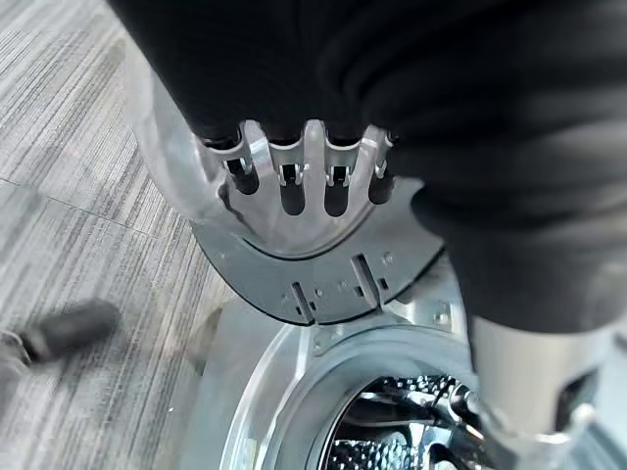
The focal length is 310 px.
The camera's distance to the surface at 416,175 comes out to 7.0 cm.
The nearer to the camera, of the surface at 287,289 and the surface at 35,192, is the surface at 287,289.
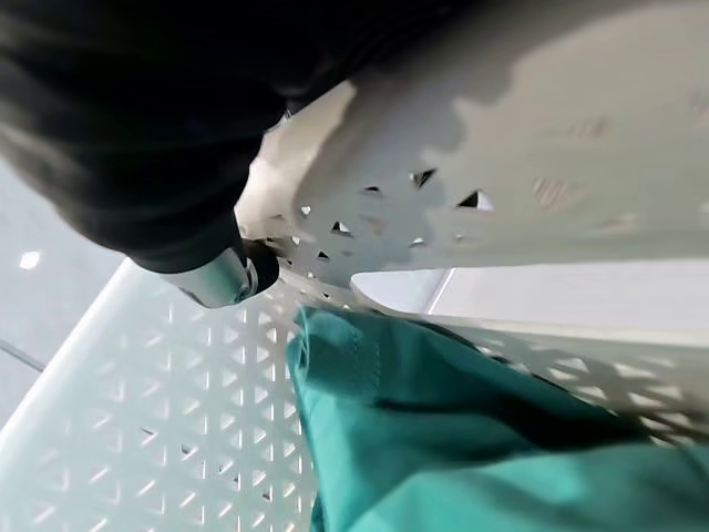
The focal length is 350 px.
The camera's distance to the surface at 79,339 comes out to 13.4 cm.
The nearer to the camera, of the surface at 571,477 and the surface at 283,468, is the surface at 571,477.
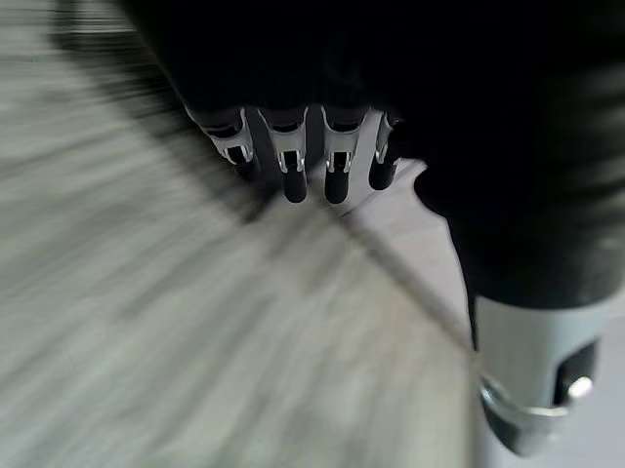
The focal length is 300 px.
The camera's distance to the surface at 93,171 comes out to 67.3 cm.
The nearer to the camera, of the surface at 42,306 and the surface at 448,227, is the surface at 448,227.
